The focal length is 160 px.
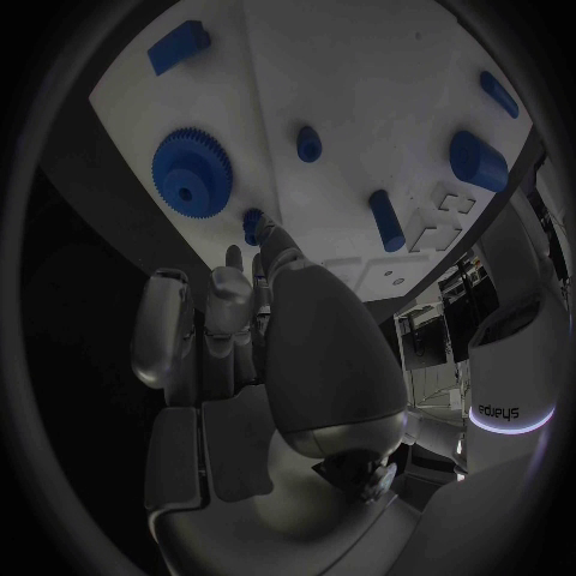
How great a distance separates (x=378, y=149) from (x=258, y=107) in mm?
81

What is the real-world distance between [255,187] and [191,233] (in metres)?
0.088

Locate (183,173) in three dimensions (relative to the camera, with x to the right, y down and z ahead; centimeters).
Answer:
(-6.4, -5.8, 8.2)

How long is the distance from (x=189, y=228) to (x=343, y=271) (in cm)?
20.1

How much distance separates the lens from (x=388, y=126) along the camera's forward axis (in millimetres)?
70

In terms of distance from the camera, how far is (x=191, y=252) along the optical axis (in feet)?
0.609

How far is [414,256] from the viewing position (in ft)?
0.636

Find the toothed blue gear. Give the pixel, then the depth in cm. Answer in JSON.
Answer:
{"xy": [185, 172], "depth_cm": 8.2}

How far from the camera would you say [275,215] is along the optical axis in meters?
0.145

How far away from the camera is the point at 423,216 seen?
0.125 meters

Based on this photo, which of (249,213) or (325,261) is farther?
(325,261)

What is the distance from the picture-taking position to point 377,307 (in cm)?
39.2

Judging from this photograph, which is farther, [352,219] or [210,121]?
[352,219]

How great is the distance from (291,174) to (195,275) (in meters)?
0.193

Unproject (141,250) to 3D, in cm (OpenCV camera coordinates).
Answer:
(-19.6, -4.0, 17.0)

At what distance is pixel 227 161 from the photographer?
3.79 inches

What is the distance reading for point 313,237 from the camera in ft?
0.560

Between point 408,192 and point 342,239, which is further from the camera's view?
point 342,239
